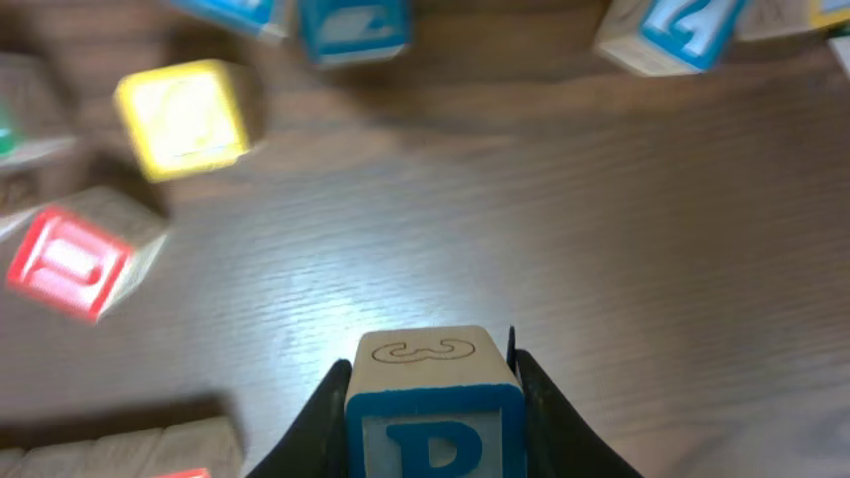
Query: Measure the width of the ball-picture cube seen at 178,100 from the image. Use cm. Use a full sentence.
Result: The ball-picture cube seen at 178,100 has a width of 3.2 cm.
